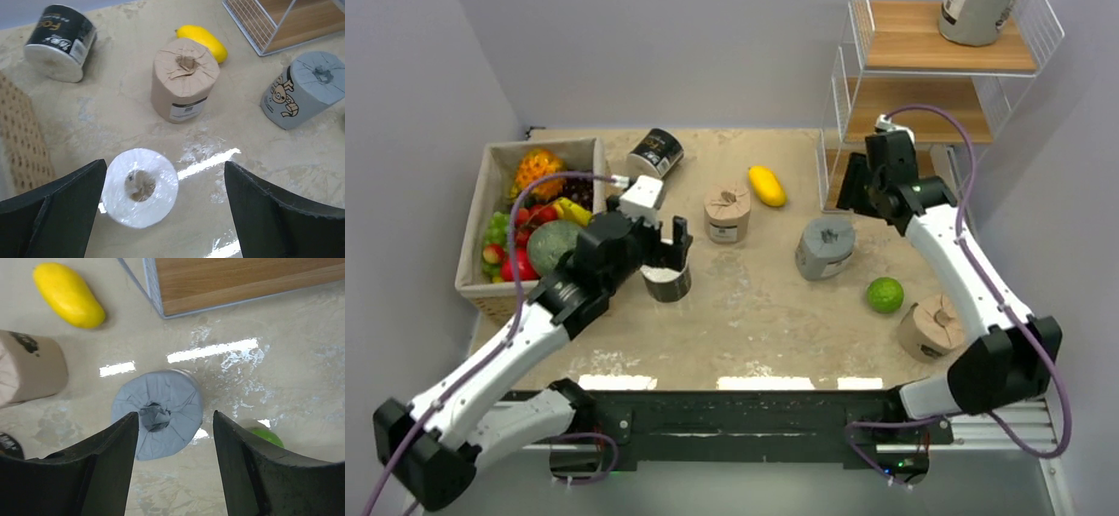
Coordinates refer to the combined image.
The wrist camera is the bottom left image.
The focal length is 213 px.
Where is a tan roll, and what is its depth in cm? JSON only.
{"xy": [27, 373], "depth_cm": 27.4}
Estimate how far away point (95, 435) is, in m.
0.099
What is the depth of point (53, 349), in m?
0.345
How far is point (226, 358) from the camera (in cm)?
33.7
